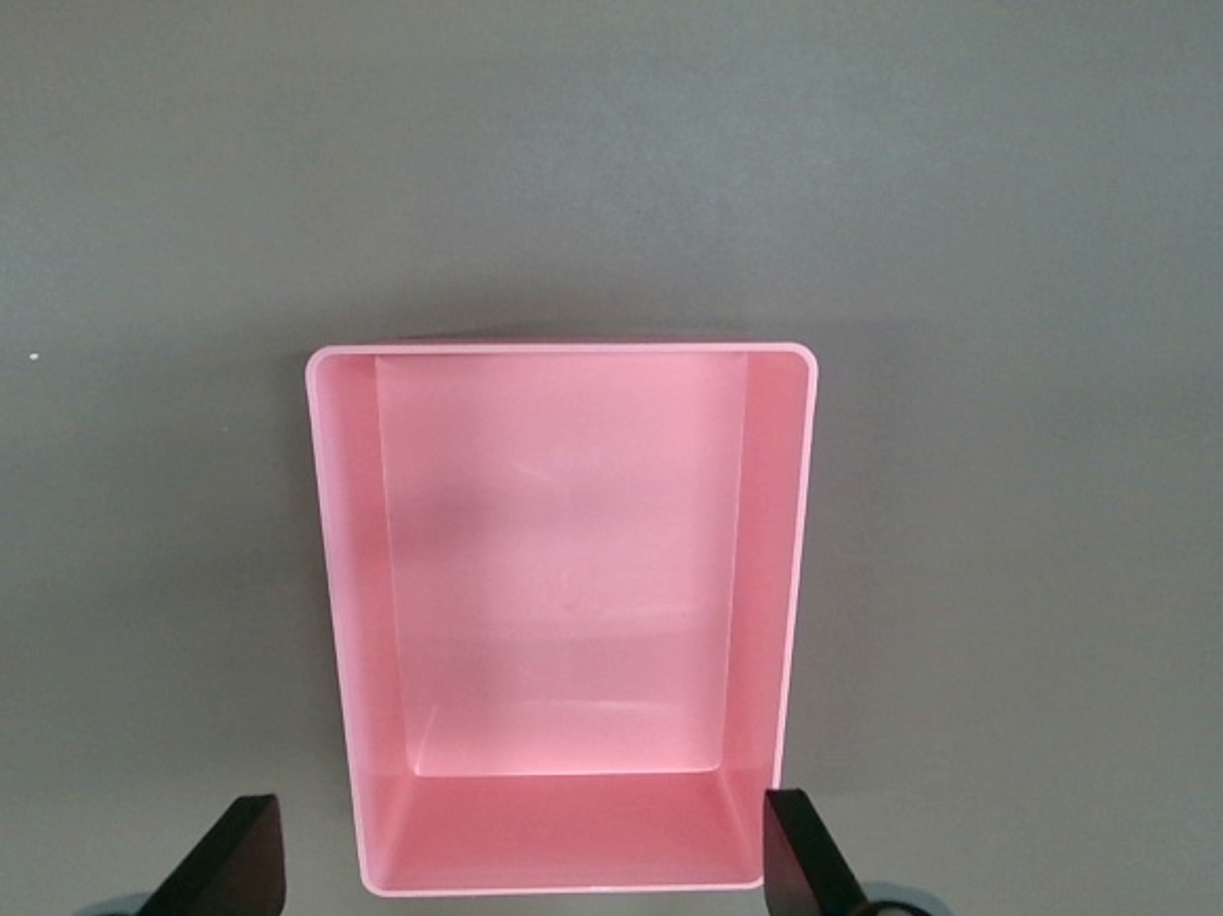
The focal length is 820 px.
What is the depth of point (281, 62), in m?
0.42
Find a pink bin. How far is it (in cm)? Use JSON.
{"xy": [565, 521], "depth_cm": 51.0}
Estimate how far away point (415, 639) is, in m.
0.53
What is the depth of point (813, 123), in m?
0.44
